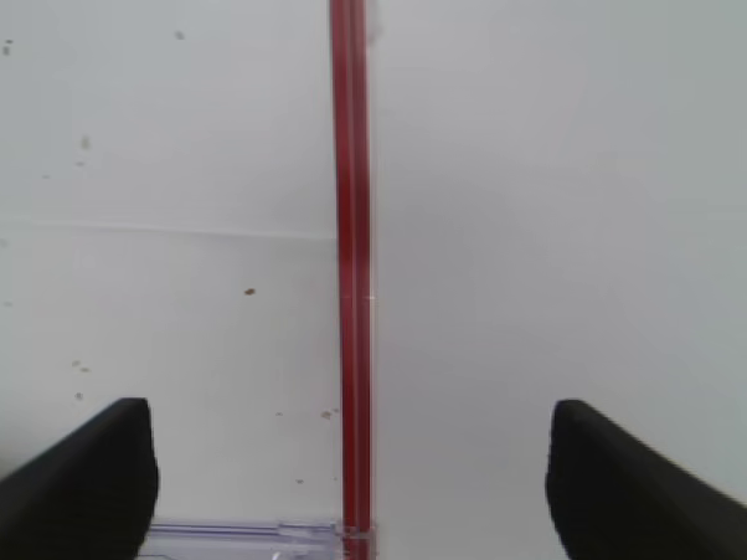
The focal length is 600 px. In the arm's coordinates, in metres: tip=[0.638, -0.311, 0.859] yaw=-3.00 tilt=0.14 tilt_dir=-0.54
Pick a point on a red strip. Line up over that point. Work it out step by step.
Red strip: pixel (348, 31)
Going straight down, the gripper lands at: (378, 303)
Gap right in the picture ≈ -0.011 m
Gap up in the picture ≈ 0.084 m
Picture right, in the arm's axes = (cos(yaw), sin(yaw)) = (cos(-3.00), sin(-3.00)) = (-0.990, -0.141)
Picture up, in the arm's axes = (-sin(yaw), cos(yaw)) = (0.141, -0.990)
Move = gap right × picture right + gap up × picture up = -0.011 × (-0.990, -0.141) + 0.084 × (0.141, -0.990) = (0.023, -0.082) m
New position = tip + move = (0.638, -0.311) + (0.023, -0.082) = (0.661, -0.393) m
Length of the move = √(0.023² + (-0.082)²) = 0.085 m
Already lined up (within 0.02 m)? 0.085 ≥ 0.02, so no
